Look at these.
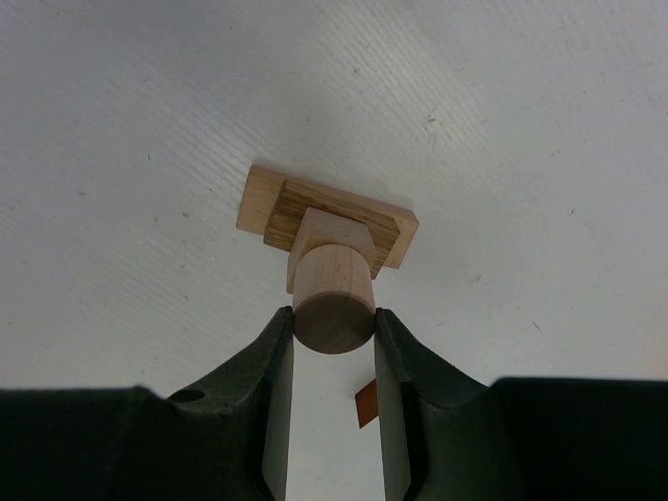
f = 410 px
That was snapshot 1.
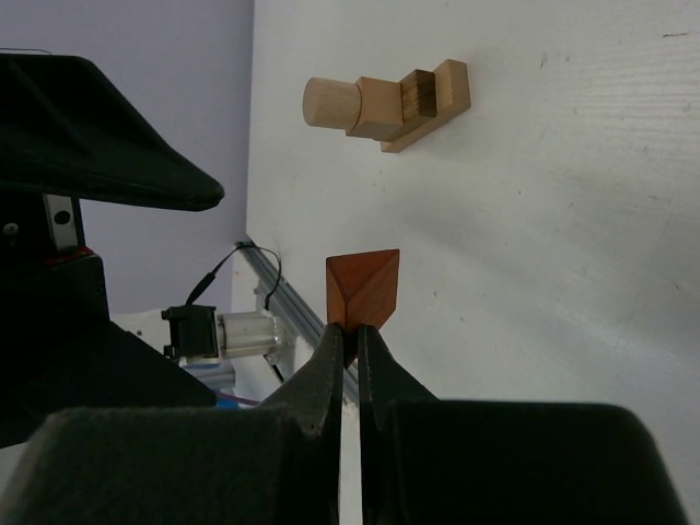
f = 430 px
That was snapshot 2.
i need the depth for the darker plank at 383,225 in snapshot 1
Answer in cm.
19.3 cm
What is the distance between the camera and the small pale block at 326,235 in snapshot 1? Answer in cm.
16.7 cm
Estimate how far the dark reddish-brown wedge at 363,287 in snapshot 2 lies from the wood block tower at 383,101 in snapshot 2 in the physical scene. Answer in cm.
18.3 cm
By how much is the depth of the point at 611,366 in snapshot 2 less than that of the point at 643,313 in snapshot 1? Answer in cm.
7.5 cm
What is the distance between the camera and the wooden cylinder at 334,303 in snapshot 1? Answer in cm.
13.2 cm
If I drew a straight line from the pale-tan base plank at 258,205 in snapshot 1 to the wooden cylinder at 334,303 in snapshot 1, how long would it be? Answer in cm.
8.8 cm
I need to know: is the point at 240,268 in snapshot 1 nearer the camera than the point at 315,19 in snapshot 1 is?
no
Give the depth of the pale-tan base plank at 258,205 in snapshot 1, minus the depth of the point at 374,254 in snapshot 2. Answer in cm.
4.5 cm
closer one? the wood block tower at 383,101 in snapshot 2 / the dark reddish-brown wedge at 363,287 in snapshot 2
the dark reddish-brown wedge
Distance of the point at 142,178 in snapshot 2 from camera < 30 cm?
yes
